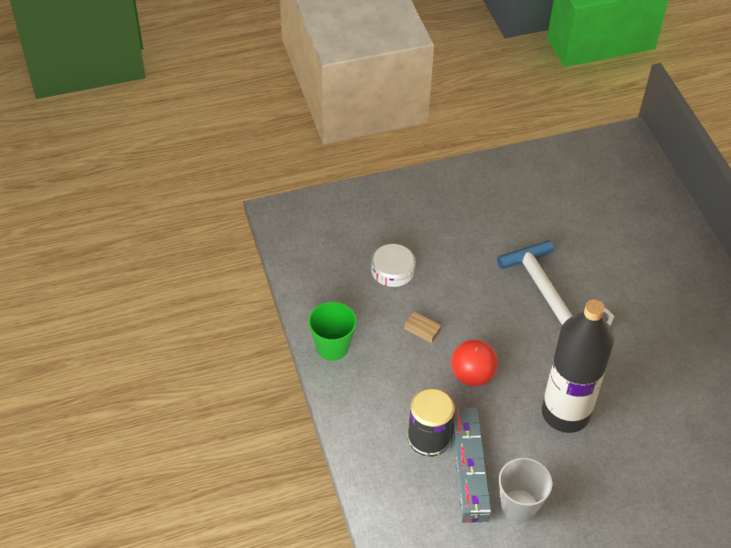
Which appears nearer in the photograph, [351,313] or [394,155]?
[351,313]

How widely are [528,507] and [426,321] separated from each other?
1.440 ft

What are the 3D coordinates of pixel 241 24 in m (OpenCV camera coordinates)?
(-0.380, -0.767, 3.760)

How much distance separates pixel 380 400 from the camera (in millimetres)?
2189

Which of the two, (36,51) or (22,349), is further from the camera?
(36,51)

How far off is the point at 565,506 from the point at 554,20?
77.61 inches

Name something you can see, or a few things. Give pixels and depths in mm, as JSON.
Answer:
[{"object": "cup", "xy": [332, 330], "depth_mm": 2265}, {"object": "bottle", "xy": [577, 369], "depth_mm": 2001}]

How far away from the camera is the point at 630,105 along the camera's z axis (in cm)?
356.7

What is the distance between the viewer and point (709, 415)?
2.181 m

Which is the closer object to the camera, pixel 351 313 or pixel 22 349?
pixel 351 313

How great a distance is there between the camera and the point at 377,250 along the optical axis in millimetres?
2358

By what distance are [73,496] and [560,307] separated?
47.36 inches

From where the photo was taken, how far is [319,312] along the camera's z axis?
222.3cm

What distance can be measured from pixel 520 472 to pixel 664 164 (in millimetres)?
844

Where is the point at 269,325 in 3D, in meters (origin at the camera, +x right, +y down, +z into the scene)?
(-0.240, 0.129, 3.056)

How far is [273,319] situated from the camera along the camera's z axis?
10.068 ft

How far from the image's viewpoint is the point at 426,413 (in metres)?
2.045

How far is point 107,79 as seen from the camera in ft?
11.676
